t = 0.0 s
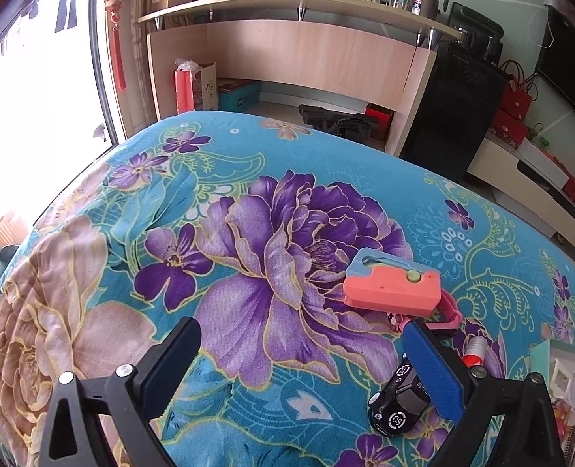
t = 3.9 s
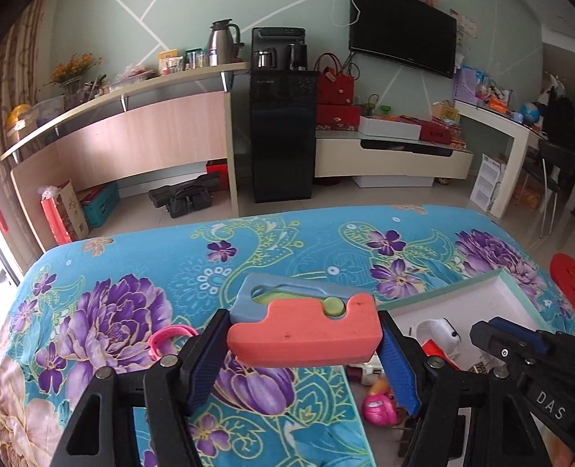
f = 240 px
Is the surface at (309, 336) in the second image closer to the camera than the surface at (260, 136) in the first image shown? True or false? True
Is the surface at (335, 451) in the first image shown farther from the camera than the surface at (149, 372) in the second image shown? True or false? True
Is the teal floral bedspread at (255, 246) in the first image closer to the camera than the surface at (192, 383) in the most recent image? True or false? False
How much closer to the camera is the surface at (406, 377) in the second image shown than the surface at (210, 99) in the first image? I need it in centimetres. 104.7 centimeters
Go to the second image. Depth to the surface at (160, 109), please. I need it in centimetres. 105.5 centimeters
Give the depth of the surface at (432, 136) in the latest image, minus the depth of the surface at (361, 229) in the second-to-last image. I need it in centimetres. 116.6 centimeters
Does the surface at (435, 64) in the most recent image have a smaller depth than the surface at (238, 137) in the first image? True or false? False
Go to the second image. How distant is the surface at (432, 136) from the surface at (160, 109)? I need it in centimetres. 172.5 centimeters
